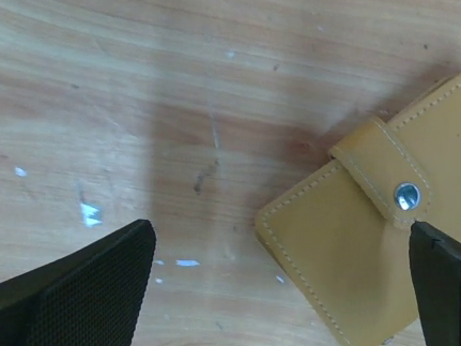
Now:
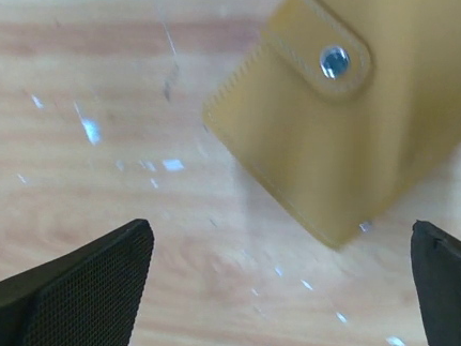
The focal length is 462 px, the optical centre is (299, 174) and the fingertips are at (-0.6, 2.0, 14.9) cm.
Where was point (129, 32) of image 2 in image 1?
[167, 116]
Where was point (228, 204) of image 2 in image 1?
[241, 308]
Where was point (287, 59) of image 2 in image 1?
[361, 184]
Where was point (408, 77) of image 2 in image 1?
[458, 214]
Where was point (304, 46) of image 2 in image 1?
[380, 176]
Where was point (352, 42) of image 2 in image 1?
[424, 180]
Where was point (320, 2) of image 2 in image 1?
[400, 139]
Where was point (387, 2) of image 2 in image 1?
[456, 150]
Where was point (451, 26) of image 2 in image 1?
out of view
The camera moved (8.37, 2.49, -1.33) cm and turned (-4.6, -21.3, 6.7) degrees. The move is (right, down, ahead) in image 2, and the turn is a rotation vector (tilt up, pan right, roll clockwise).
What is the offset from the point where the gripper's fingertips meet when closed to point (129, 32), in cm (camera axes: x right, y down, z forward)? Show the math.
In image 1: (167, 116)
Lens distortion: small
Without the rotation = (167, 116) rotated by (4.6, 21.3, -6.7) degrees = (334, 86)
Parallax in x = 334 - 129 = 205 px
Pixels from centre = 334 - 299 = 35 px
Depth = (focal length * move right - pixels from centre * move ahead) / parallax = (462 * 8.37 - 35 * (-1.33)) / 205 = (3866.94 - (-46.55)) / 205 = 3913.49 / 205 = 19.1 cm
Right of the camera = (x - centre x) * depth / focal length = (129 - 299) * 19.1 / 462 = -7.0 cm
Down from the camera = (y - centre y) * depth / focal length = (32 - 174) * 19.1 / 462 = -5.9 cm
From the fingertips = (right, down, depth) - fingertips = (-7.0, -5.9, 19.1) - (-0.6, 2.0, 14.9) = (-6.4, -7.9, 4.2) cm
Is that point where the fingertips would close? no
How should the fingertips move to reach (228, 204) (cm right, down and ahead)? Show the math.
In image 1: (241, 308)
Lens distortion: small
Without the rotation = (241, 308) rotated by (4.6, 21.3, -6.7) degrees = (429, 267)
Parallax in x = 429 - 228 = 201 px
Pixels from centre = 429 - 299 = 130 px
Depth = (focal length * move right - pixels from centre * move ahead) / parallax = (462 * 8.37 - 130 * (-1.33)) / 201 = (3866.94 - (-172.9)) / 201 = 4039.84 / 201 = 20.1 cm
Right of the camera = (x - centre x) * depth / focal length = (228 - 299) * 20.1 / 462 = -3.1 cm
Down from the camera = (y - centre y) * depth / focal length = (204 - 174) * 20.1 / 462 = 1.3 cm
From the fingertips = (right, down, depth) - fingertips = (-3.1, 1.3, 20.1) - (-0.6, 2.0, 14.9) = (-2.5, -0.7, 5.2) cm
Is that point where the fingertips would close? no
